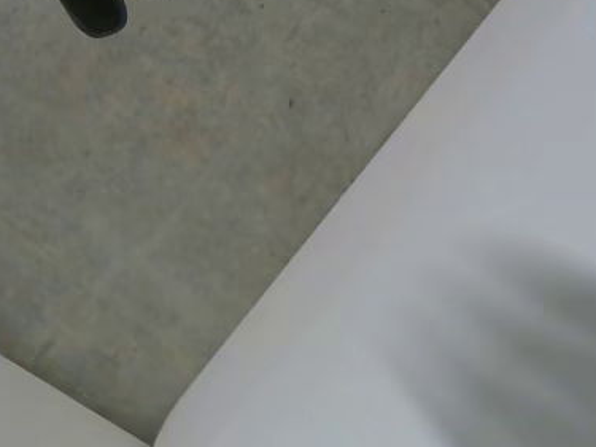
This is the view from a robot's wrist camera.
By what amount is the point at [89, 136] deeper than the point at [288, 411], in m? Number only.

0.164

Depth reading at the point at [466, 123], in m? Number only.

0.488

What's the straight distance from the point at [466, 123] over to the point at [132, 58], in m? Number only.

0.313

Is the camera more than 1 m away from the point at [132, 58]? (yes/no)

no

